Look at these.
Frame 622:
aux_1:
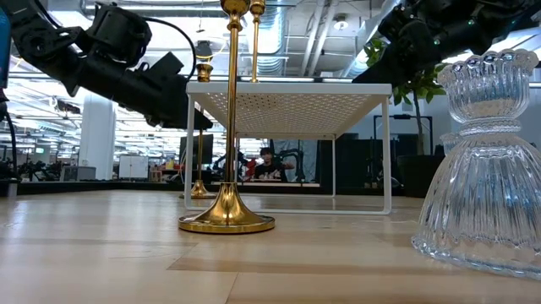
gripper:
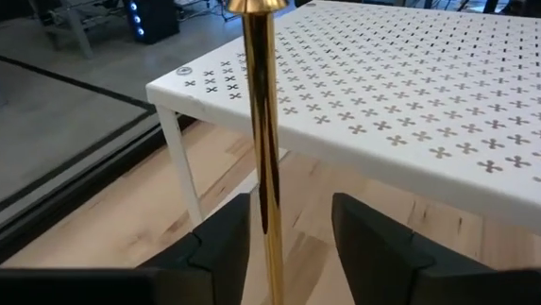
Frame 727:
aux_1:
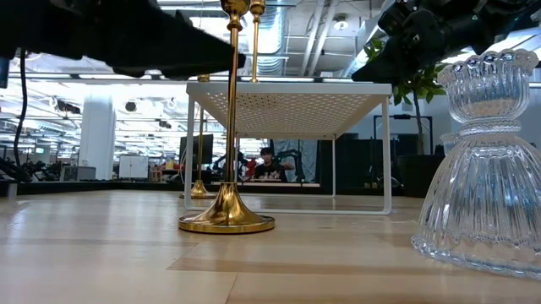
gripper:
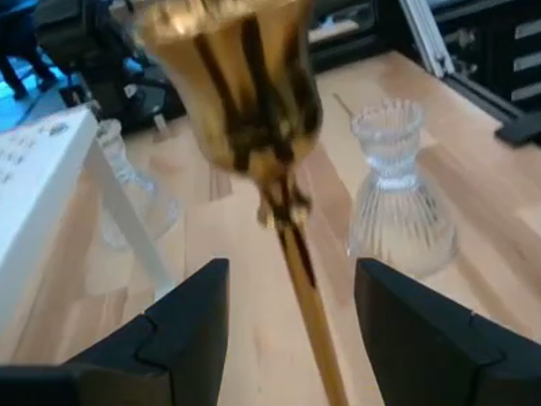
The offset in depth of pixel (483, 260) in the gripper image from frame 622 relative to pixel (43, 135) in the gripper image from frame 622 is -176 centimeters.
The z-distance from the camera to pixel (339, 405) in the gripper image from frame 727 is 14 centimeters.
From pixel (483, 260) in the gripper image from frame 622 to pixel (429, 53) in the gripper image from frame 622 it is 17 centimeters.
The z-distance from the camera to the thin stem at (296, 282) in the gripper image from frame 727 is 11 centimeters.
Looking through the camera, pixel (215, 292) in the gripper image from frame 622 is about 6 centimeters away.
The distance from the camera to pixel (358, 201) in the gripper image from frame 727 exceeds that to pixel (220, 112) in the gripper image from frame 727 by 24 centimeters.
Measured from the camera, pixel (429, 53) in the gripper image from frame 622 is 20 centimeters away.
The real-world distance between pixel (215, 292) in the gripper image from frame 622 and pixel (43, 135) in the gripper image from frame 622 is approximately 247 centimeters.
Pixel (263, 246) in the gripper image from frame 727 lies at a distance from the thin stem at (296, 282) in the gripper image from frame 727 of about 24 centimeters.
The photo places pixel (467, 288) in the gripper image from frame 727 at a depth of 27 centimeters.
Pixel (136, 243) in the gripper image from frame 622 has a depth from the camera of 27 centimeters.
